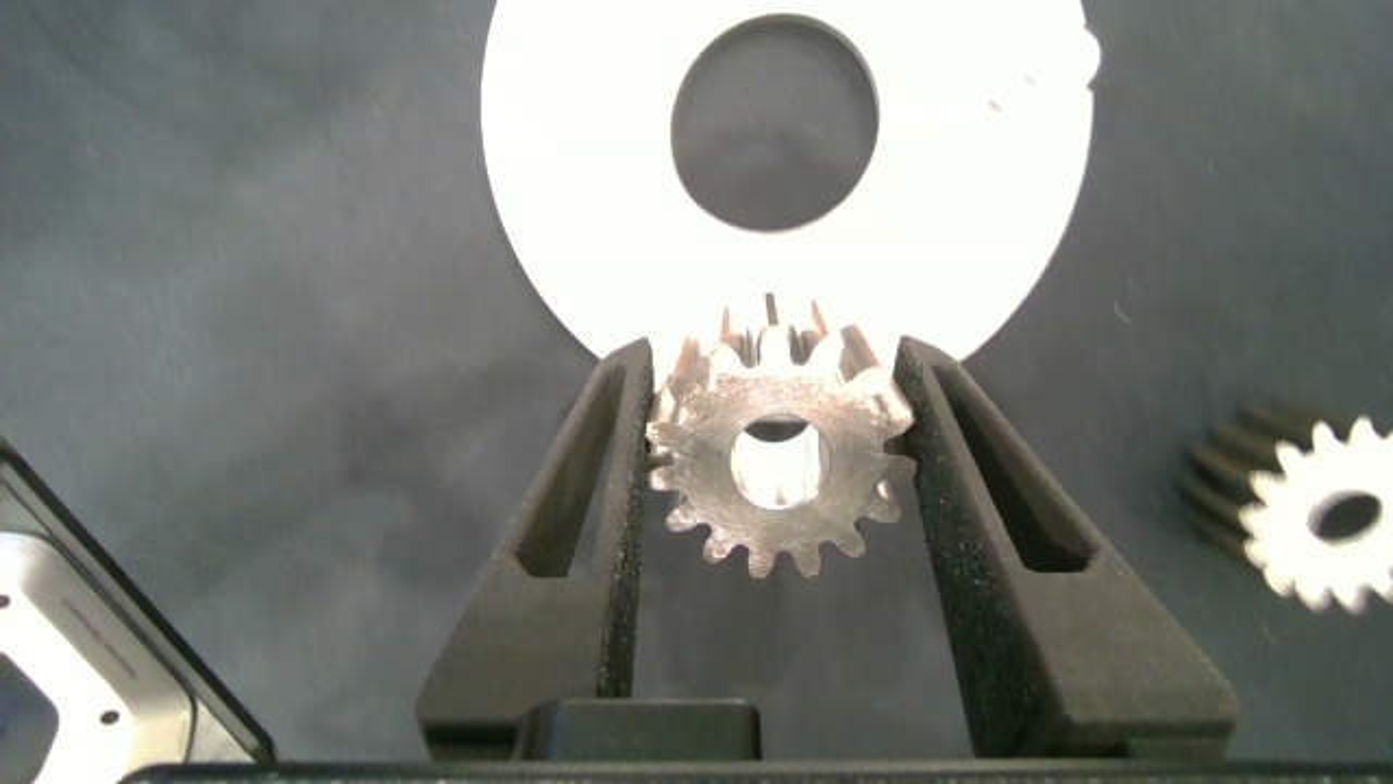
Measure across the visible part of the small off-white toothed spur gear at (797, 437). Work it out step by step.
True span ≈ 3.6 cm
Edges: (649, 437), (895, 437)
Span in pixels = 895 − 649 = 246 px
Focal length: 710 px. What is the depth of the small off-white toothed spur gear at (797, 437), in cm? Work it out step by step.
Distance from the camera = focal length × true span / span in pixels = 710 × 3.6 / 246 = 10.4 cm
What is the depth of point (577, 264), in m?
0.174
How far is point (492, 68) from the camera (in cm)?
16.5
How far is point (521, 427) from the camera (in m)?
0.193
